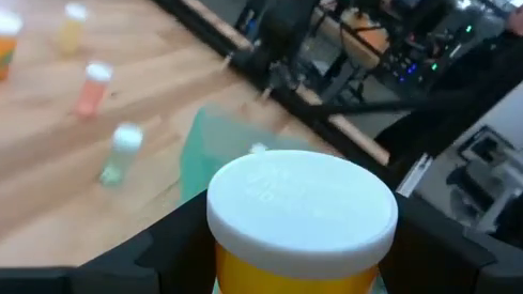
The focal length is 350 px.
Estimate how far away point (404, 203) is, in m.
0.087
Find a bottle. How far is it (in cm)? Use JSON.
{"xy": [98, 71], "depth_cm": 37.9}
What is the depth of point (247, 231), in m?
0.069
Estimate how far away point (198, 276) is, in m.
0.080
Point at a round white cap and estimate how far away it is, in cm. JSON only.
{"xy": [303, 209], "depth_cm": 7.6}
